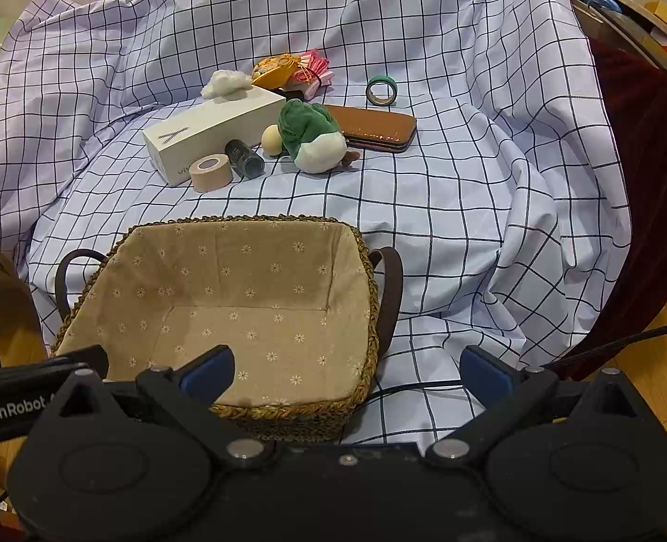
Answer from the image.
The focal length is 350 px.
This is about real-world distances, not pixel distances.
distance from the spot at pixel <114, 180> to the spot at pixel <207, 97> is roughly eighteen centimetres
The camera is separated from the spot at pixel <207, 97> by forty-five centimetres.
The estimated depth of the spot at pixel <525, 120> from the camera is thirty-two centimetres.
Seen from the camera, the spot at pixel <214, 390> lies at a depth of eleven centimetres.
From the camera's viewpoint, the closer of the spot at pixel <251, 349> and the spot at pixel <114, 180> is the spot at pixel <251, 349>.
